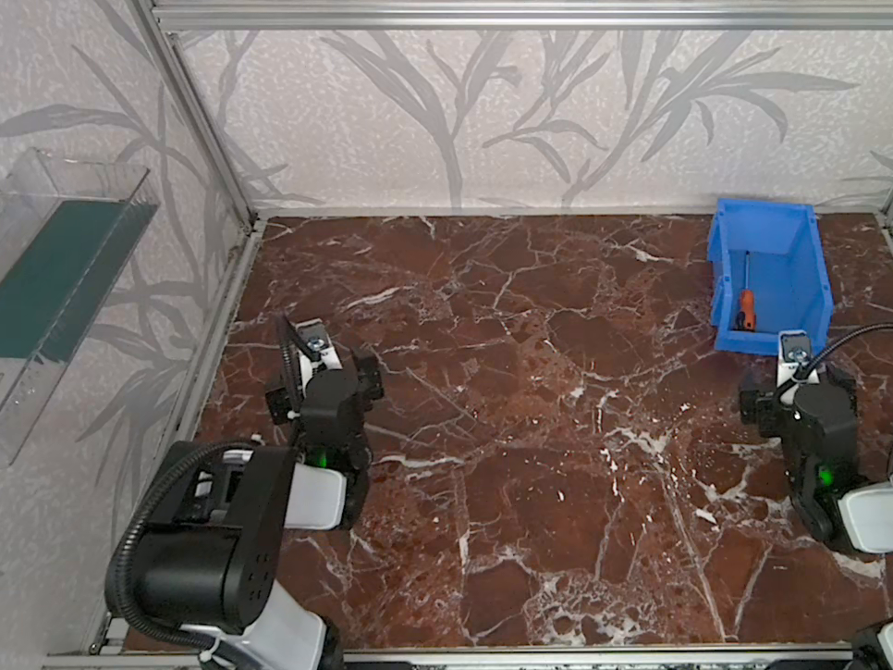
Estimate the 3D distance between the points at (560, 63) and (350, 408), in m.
0.615
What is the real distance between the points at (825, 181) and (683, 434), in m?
0.580
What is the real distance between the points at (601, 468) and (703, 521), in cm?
14.7
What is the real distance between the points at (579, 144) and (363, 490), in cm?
67.7
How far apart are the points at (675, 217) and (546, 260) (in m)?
0.256
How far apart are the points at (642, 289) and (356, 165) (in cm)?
54.3
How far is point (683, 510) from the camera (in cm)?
89.5
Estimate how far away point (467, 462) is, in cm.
93.6
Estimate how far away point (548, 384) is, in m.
1.012
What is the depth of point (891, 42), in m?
1.026
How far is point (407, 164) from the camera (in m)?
1.197
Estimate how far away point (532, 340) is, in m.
1.069
